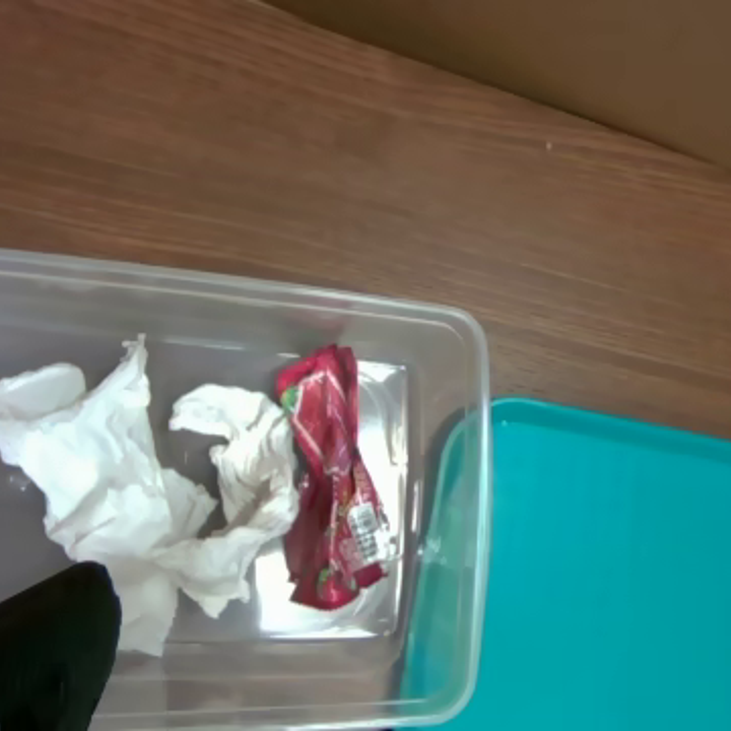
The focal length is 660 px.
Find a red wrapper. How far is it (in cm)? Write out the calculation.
Pixel: (336, 541)
Opposite edges: (326, 348), (339, 605)
Span in pixels = √((339 − 326)² + (605 − 348)²) = 257 px
Physical span ≈ 13.3 cm
Depth = focal length × physical span / span in pixels = 660 × 13.3 / 257 = 34.2 cm
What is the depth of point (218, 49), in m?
0.410
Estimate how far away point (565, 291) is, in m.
0.452
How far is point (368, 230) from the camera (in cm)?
42.0
